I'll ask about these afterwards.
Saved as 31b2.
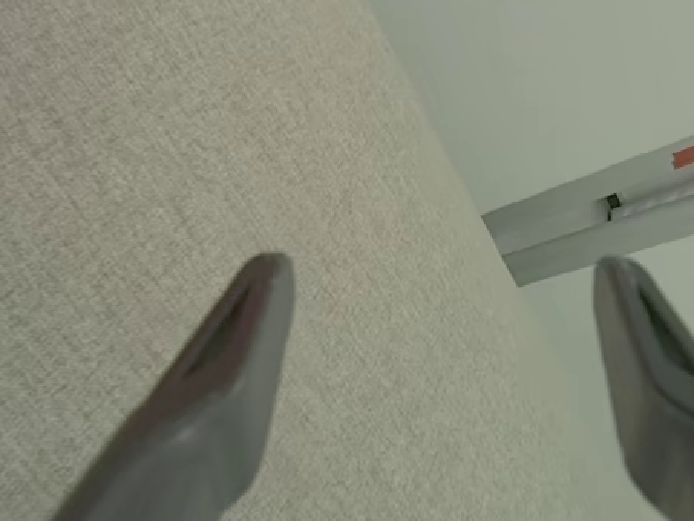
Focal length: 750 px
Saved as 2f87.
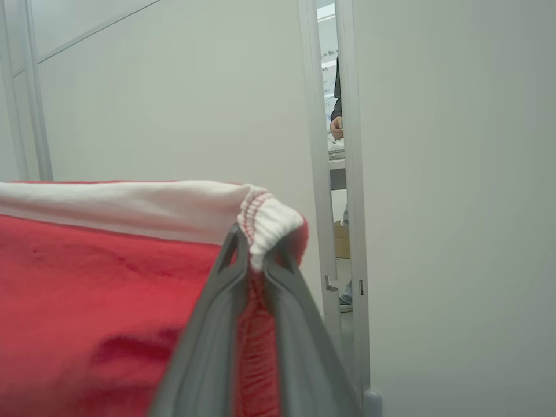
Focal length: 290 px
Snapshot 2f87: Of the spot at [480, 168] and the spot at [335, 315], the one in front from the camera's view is the spot at [480, 168].
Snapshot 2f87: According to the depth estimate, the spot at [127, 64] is 76.6 centimetres from the camera.
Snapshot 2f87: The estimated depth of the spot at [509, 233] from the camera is 55.0 centimetres.
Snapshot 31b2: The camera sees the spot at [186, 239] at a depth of 22.4 centimetres.
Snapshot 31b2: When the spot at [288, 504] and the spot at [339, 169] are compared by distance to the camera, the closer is the spot at [288, 504].
